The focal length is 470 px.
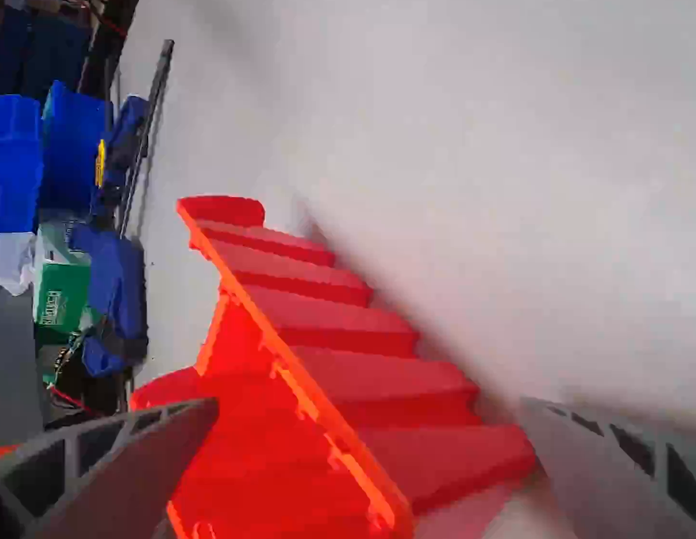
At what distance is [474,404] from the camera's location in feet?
0.52

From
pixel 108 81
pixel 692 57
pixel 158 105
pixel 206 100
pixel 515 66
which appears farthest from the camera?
pixel 108 81

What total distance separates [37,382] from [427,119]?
0.47 meters

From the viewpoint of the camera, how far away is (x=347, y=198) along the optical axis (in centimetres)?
21.8

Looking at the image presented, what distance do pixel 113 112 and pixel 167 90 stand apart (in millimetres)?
198

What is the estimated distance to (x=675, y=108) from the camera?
117mm

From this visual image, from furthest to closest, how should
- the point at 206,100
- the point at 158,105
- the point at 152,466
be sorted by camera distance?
the point at 158,105, the point at 206,100, the point at 152,466

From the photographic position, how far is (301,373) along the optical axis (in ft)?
0.38

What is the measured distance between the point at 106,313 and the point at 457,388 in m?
0.38

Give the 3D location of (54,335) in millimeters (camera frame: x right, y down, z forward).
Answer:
(-341, 75, 519)

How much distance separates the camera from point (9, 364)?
44.3 cm

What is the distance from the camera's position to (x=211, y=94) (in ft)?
1.14

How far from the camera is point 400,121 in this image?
0.643 ft

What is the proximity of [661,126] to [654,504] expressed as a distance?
103 millimetres

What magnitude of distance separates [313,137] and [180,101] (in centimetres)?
21.6

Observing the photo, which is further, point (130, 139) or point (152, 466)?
point (130, 139)

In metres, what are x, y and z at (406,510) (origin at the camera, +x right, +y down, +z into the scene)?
(0.011, 0.046, 0.086)

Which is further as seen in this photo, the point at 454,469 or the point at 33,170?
the point at 33,170

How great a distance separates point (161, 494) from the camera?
0.302ft

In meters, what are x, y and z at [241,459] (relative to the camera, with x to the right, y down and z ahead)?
(-0.044, 0.078, 0.187)

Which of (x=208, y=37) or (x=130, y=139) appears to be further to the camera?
(x=130, y=139)

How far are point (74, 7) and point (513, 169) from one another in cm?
83.2

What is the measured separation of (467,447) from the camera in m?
0.12
